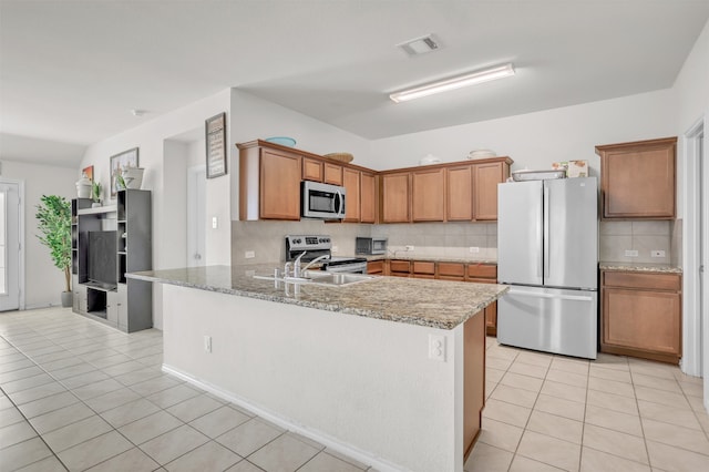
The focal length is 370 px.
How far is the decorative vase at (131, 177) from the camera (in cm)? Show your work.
Opposite edges: (121, 176), (143, 176)
Real span ≈ 28.0 cm
Span in the image = 143 − 121 = 22 px
Depth = focal length × real span / span in the image = 370 × 28.0 / 22 = 470.9 cm
